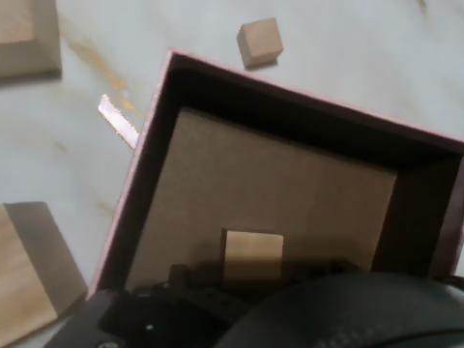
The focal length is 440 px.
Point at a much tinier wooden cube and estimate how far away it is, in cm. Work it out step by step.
Location: (260, 43)
Endpoints: (239, 48), (280, 37)
Span in the image = sqrt((280 - 239)^2 + (48 - 37)^2) = 42 px
Real span ≈ 2.4 cm
Depth = focal length * real span / span in the image = 440 * 2.4 / 42 = 25.1 cm
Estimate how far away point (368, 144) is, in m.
0.224
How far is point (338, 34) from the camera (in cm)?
26.5
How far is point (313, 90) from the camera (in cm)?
26.3
